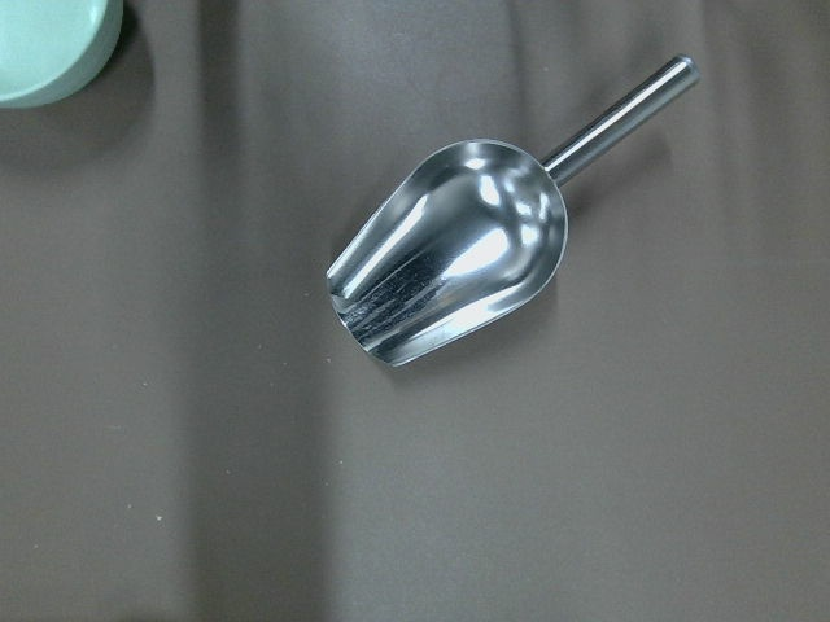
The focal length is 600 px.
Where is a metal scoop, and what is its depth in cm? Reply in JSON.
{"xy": [464, 242], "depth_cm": 34.7}
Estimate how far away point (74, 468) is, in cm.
37.1
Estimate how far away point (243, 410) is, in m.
0.371
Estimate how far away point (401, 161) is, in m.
0.373
